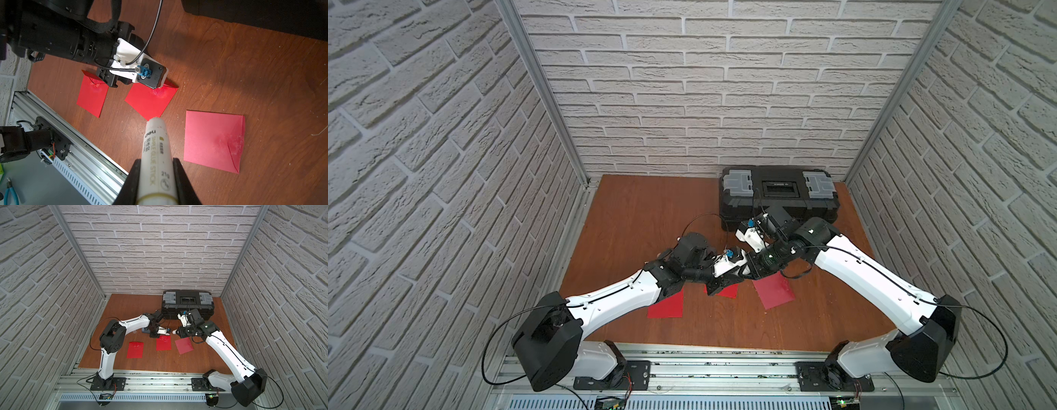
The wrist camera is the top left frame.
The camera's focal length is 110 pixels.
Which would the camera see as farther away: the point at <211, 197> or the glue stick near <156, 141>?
the point at <211, 197>
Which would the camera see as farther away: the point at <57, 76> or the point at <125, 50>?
the point at <57, 76>
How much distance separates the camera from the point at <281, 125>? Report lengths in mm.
229 mm
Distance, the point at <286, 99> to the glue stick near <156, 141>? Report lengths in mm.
293 mm
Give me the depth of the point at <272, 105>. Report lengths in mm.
234 mm
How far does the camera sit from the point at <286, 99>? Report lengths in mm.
227 mm
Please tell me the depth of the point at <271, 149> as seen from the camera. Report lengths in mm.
233 mm
